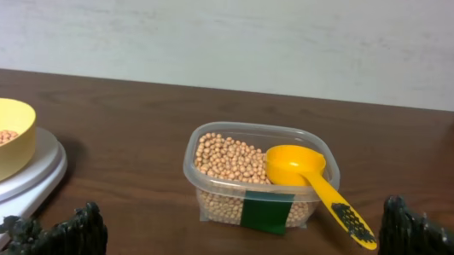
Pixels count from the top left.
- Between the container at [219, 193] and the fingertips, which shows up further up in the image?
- The container at [219, 193] is further up in the image.
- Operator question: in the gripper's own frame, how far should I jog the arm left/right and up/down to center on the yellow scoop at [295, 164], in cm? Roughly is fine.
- It's 6cm right and 8cm down in the gripper's frame.
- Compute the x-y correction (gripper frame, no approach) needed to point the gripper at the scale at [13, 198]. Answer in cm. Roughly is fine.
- In the gripper's own frame, pointing the fingers straight at the scale at [13, 198] calls for a shift of 22cm left and 10cm down.
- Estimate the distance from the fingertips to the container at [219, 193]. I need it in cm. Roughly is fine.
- Around 16cm, I'd say.
